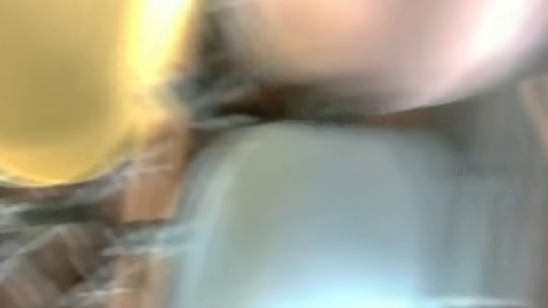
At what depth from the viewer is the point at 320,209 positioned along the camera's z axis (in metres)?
0.150

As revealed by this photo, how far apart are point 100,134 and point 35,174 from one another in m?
0.034

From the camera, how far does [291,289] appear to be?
5.62 inches

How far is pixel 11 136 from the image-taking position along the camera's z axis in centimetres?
16.6

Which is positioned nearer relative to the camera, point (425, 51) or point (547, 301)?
point (425, 51)

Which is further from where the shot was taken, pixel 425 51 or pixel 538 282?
pixel 538 282

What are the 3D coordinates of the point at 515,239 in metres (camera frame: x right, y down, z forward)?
(0.107, 0.039, 0.273)

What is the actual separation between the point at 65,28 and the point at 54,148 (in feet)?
0.137

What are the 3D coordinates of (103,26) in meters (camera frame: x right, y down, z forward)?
(-0.062, -0.047, 0.203)

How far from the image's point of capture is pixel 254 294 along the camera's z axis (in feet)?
0.466

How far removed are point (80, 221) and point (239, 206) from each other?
138 mm

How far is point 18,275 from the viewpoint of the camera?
0.255 meters

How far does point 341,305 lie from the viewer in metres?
0.144

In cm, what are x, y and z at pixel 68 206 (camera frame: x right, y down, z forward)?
(-9.8, 2.5, 25.7)

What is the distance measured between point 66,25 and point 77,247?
0.114m

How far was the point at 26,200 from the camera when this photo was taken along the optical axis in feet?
0.839

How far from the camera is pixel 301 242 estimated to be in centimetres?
14.6

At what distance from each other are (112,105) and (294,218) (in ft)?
0.313

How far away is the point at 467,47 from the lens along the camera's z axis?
0.185 metres

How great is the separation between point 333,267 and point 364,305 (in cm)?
1.2
